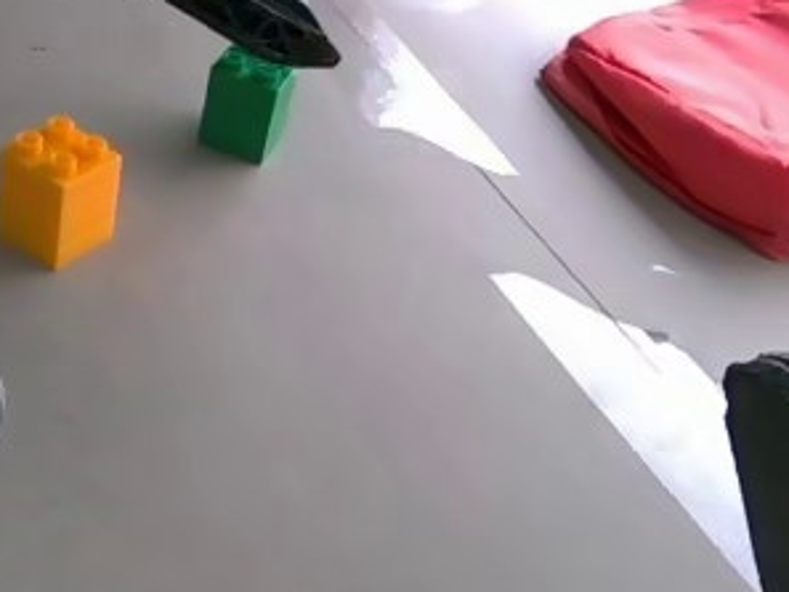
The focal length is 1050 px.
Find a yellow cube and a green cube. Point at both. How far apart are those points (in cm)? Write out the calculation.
Yellow cube: pixel (59, 173), depth ≈ 35.0 cm
Green cube: pixel (248, 102), depth ≈ 43.4 cm
Offset in the image plane ≈ 7.2 cm
Depth offset = 43.4 − 35.0 = 8.4 cm
Straight-line distance = √(offset in the image plane² + depth offset²) = √(7.2² + 8.4²) = 11.1 cm
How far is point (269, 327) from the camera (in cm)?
37.2
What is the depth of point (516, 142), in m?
0.52
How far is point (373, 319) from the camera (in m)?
0.39
